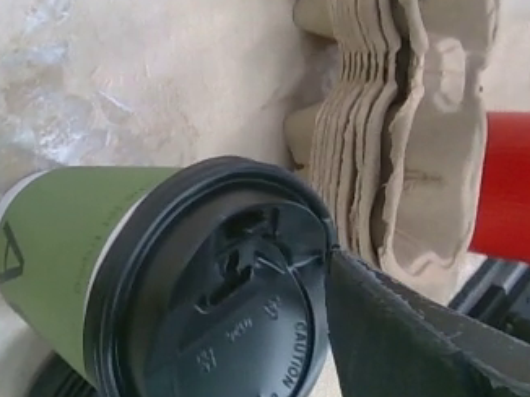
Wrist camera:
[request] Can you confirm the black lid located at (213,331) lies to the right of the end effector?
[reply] Yes.
